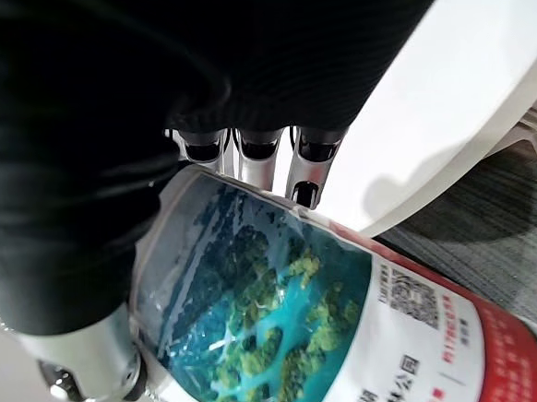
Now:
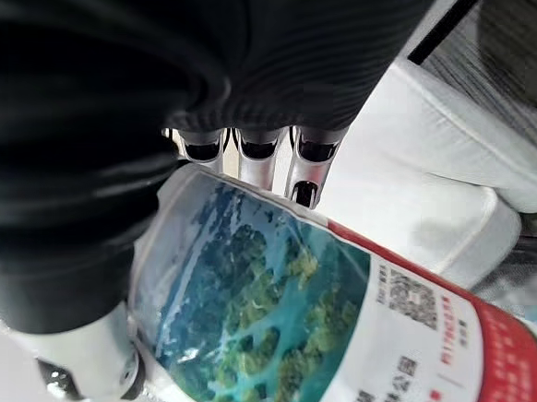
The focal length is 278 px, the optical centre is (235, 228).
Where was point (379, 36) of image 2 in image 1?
on the gripper
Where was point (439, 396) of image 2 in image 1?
moved
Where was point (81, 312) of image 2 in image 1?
on the gripper
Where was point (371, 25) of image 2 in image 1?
on the gripper
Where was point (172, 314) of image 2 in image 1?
moved
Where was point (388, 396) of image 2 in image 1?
moved
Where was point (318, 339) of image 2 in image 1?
moved
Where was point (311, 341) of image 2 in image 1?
moved
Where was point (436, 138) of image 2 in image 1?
hidden
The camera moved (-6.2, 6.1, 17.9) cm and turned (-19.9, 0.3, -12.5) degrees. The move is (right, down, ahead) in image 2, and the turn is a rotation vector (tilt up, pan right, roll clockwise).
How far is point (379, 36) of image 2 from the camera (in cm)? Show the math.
Match in image 1: it moves with the camera, so can't triangulate
Depth by eye: about 5.4 cm
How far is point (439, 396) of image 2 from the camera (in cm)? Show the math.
Match in image 1: it moved, so can't triangulate
Depth by eye: about 6.5 cm
